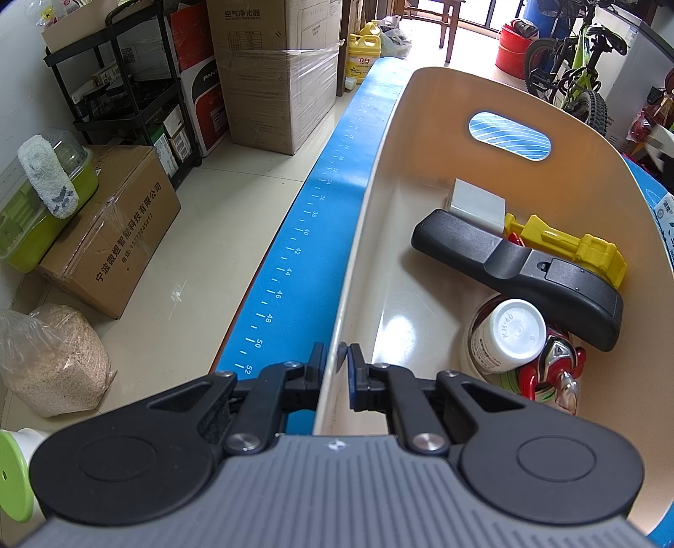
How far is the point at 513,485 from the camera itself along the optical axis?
0.132 feet

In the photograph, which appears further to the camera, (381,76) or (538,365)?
(381,76)

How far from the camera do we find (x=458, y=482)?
44 millimetres

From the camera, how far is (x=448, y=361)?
20.3 centimetres

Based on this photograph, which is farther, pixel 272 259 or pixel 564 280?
pixel 272 259

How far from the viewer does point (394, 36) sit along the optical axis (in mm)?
1249

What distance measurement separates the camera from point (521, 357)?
0.145m

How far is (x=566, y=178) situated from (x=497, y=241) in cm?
12.2

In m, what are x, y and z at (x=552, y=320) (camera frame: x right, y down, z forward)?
(0.135, 0.028, 0.164)

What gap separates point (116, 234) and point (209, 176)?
39.5 centimetres

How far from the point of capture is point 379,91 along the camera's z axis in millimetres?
378

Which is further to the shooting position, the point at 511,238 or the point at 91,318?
the point at 91,318

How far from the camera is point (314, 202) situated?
0.273m

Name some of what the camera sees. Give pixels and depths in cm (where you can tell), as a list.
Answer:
- blue measuring mat (303, 253): 24.6 cm
- beige bin (379, 253)
- white block (476, 202): 24.2 cm
- black shelf cart (127, 84): 50.3 cm
- yellow toy (581, 249): 18.4 cm
- white-capped bottle (512, 333): 15.3 cm

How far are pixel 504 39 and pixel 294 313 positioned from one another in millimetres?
2190

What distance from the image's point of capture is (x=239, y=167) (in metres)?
0.927

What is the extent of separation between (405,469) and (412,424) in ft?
0.049

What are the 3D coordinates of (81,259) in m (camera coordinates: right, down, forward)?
(-0.538, -0.035, 0.497)
